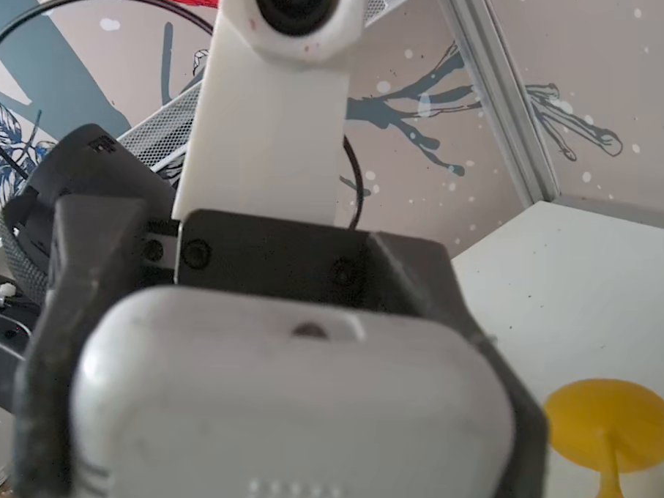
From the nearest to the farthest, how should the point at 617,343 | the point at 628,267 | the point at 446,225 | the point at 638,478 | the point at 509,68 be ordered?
the point at 638,478
the point at 617,343
the point at 628,267
the point at 509,68
the point at 446,225

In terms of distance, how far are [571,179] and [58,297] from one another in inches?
29.71

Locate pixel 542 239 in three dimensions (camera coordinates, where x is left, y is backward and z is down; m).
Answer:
(-0.255, -0.640, -0.007)

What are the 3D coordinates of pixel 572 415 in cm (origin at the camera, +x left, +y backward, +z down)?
(-15.3, -32.8, 10.2)

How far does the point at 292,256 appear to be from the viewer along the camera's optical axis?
13.1 centimetres

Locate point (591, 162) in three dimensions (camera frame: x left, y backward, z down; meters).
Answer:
(-0.321, -0.665, -0.097)

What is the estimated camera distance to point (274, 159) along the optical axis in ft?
0.455

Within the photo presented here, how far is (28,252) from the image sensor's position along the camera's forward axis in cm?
20.1

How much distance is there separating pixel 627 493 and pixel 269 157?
328 millimetres

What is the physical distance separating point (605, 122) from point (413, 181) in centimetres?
24.5

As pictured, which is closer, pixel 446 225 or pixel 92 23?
pixel 92 23

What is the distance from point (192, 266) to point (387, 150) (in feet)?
2.093

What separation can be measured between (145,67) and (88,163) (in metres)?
0.516

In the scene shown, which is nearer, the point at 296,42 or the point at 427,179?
the point at 296,42

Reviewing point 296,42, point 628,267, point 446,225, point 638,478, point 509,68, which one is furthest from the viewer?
point 446,225

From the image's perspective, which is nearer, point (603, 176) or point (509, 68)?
point (603, 176)

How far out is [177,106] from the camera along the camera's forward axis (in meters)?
0.619

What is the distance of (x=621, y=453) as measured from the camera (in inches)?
12.71

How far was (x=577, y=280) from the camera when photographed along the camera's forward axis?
537mm

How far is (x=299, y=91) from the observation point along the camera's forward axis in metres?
0.135

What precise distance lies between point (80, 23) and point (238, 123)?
62.1 cm

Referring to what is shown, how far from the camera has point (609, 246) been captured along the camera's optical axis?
558 mm

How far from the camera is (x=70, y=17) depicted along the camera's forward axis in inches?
24.47
